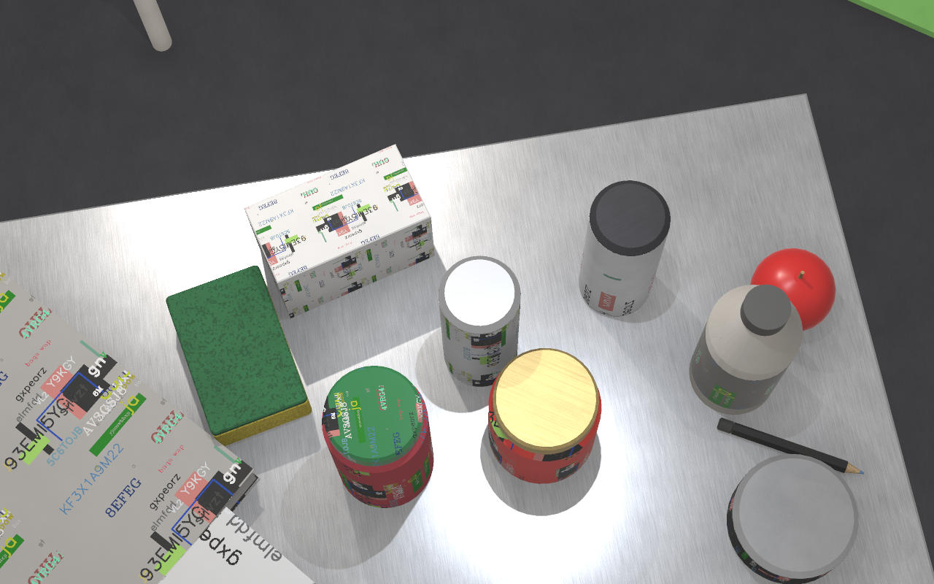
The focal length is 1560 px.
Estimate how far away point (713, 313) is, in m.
1.02
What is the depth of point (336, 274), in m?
1.10
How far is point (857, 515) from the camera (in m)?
1.05
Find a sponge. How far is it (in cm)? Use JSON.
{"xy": [238, 355], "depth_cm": 108.7}
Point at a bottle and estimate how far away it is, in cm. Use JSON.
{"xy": [745, 348], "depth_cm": 100.0}
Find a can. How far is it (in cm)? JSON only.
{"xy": [623, 247], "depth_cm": 100.8}
